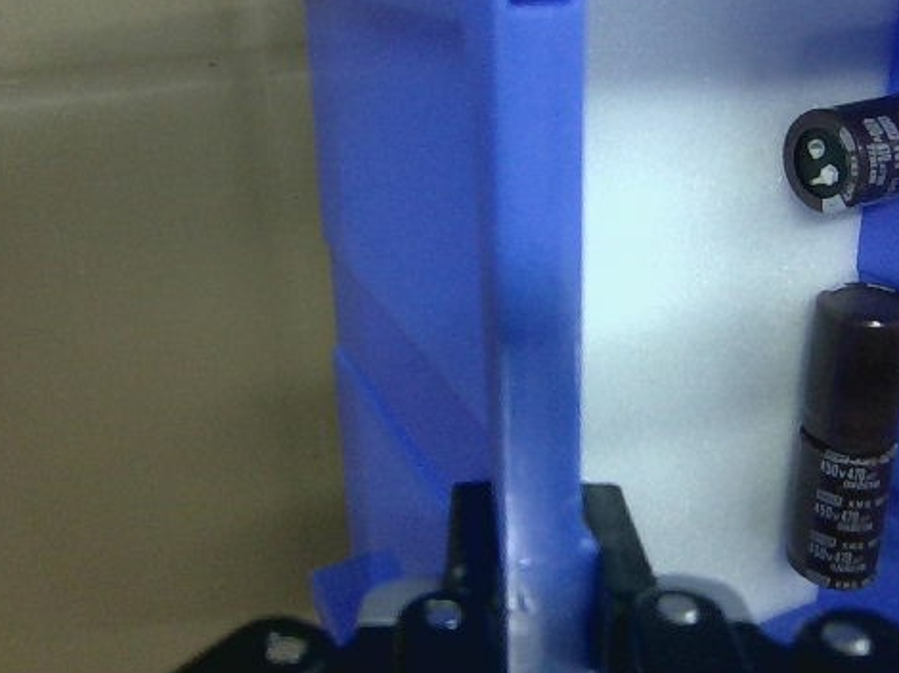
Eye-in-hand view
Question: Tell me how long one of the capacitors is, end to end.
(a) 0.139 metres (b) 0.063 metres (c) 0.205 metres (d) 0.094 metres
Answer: (d)

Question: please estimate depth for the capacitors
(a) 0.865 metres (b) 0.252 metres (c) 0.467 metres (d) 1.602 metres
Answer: (b)

